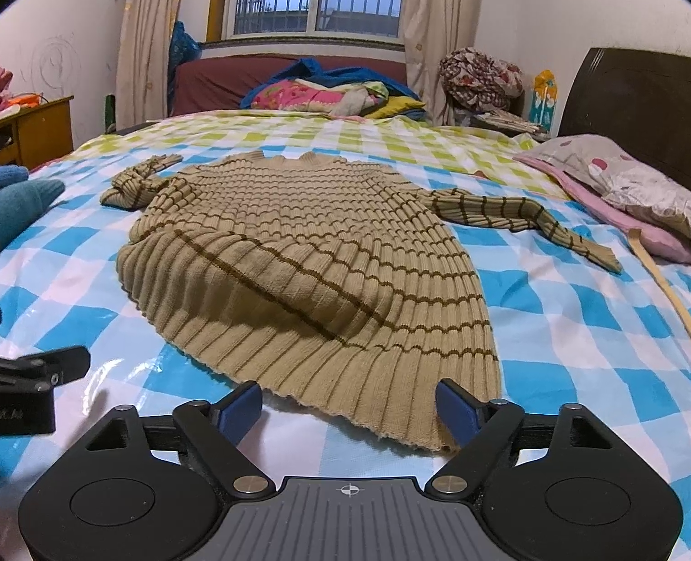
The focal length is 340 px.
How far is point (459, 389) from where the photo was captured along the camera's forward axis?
0.117 meters

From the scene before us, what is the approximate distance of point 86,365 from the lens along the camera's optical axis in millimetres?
140

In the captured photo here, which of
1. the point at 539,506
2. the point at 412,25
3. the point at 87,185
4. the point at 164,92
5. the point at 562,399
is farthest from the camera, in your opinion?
the point at 164,92

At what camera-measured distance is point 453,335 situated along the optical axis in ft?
0.681

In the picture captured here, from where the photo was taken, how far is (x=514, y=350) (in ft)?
0.690

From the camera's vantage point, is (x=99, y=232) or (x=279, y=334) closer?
(x=279, y=334)

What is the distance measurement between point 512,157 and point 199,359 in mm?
1025

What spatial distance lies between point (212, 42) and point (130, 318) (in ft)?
8.369

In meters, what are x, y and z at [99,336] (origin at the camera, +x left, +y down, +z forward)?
(0.172, 0.036, 0.189)

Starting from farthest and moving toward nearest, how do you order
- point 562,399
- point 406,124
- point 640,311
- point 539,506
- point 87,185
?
point 406,124 → point 87,185 → point 640,311 → point 562,399 → point 539,506

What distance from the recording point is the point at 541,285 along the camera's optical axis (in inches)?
10.98

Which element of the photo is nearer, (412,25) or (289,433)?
(289,433)

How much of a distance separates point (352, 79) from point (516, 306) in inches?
76.89

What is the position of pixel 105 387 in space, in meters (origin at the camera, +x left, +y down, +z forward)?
(0.143, 0.061, 0.157)

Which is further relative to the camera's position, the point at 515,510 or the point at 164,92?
the point at 164,92

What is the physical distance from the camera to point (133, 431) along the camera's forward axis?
6.5 cm

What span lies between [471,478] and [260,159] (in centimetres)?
53.9

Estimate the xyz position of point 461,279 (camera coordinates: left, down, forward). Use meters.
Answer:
(-0.091, -0.002, 0.257)

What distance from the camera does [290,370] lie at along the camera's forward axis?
0.178 m

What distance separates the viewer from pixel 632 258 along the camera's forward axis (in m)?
0.377

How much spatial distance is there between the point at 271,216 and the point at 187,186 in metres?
0.113

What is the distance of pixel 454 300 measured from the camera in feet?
0.781

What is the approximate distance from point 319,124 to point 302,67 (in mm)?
1105
